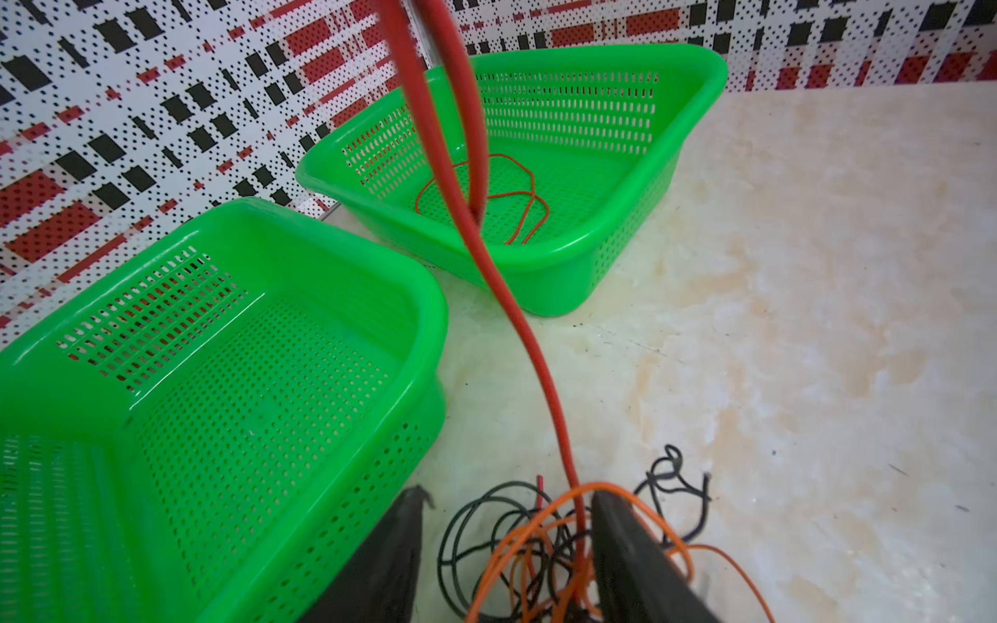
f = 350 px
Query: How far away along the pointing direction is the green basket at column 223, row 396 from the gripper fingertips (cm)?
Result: The green basket at column 223, row 396 is 19.3 cm ahead.
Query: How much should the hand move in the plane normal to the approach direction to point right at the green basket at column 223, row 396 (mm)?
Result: The sideways and vertical offset from the gripper's axis to the green basket at column 223, row 396 is 261 mm left and 128 mm down.
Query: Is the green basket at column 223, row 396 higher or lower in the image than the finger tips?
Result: The green basket at column 223, row 396 is higher in the image.
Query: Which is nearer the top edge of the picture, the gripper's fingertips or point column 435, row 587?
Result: The gripper's fingertips are closer to the top edge than point column 435, row 587.
